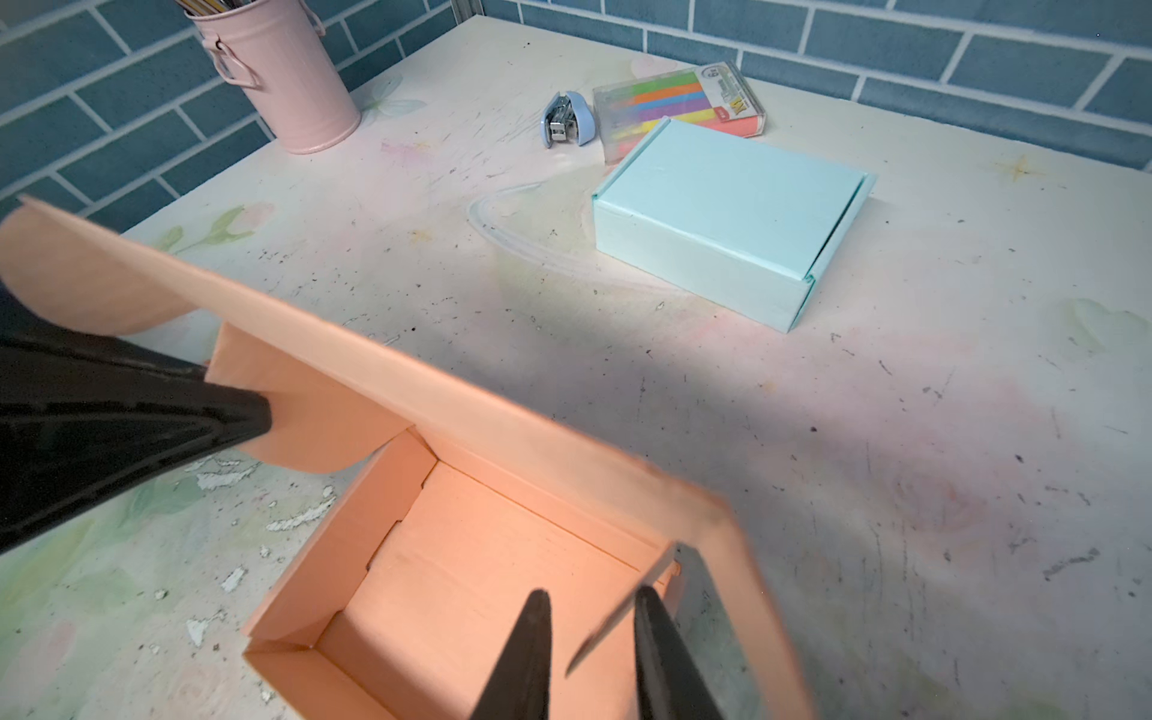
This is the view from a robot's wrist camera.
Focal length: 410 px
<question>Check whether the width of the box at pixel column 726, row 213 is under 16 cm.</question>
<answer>yep</answer>
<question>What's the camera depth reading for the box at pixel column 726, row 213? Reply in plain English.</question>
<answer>About 25.7 cm.</answer>
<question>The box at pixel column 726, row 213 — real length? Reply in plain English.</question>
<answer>I'd put the box at pixel column 726, row 213 at 15.4 cm.</answer>
